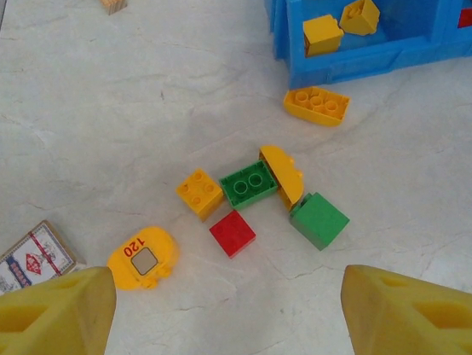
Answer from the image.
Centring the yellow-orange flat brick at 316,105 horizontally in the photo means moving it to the left.
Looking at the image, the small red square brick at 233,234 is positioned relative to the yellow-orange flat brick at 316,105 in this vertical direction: down.
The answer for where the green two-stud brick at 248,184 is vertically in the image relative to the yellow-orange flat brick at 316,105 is down.
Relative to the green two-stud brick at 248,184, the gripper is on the left.
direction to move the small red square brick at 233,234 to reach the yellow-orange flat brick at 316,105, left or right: right
